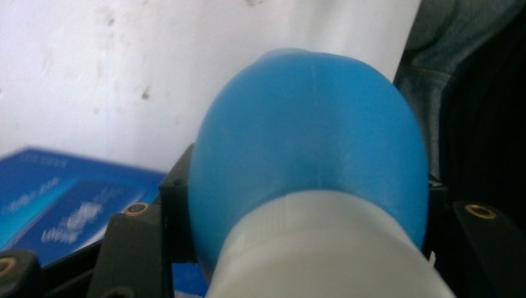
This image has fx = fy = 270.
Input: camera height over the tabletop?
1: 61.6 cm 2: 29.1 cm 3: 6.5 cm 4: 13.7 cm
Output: 2: 29.1 cm
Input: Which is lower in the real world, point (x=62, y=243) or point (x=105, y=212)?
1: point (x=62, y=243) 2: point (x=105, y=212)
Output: 2: point (x=105, y=212)
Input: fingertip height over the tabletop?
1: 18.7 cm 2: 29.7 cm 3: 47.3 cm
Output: 1: 18.7 cm
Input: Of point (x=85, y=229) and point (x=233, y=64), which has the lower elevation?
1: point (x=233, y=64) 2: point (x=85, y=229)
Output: 1: point (x=233, y=64)
